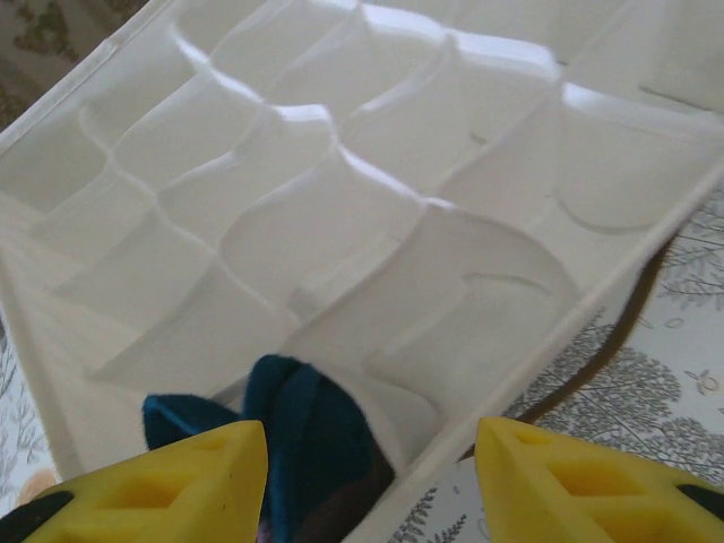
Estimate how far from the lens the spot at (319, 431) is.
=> approx. 0.136 m
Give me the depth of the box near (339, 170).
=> approx. 0.201 m
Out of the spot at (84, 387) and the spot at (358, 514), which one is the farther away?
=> the spot at (84, 387)
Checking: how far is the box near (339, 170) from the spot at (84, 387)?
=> approx. 0.147 m
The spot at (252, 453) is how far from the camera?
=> approx. 0.085 m
